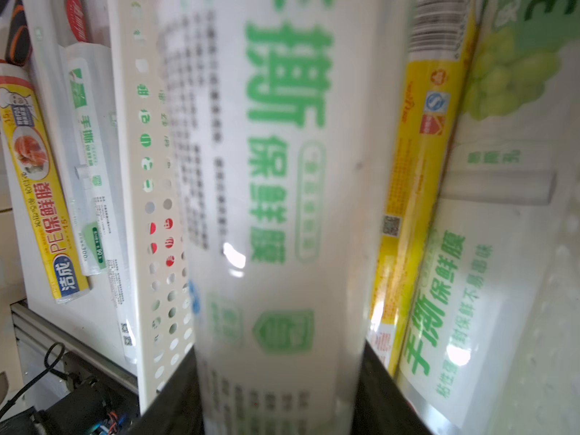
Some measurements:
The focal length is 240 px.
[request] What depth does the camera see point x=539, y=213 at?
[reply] 4.5 in
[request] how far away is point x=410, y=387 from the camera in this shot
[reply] 6.2 in
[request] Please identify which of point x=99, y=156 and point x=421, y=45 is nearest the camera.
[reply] Point x=421, y=45
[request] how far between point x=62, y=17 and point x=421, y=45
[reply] 12.0 in
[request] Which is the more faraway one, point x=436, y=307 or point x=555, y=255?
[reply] Point x=436, y=307
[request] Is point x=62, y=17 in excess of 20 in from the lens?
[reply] No
